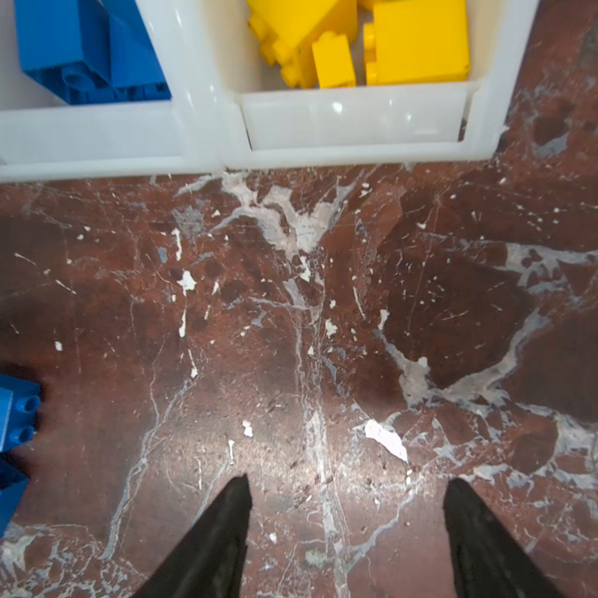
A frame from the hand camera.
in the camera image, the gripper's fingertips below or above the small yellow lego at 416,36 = below
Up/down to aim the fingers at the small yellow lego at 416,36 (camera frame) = up
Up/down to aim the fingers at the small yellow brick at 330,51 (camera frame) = up
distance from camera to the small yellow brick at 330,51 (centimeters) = 15
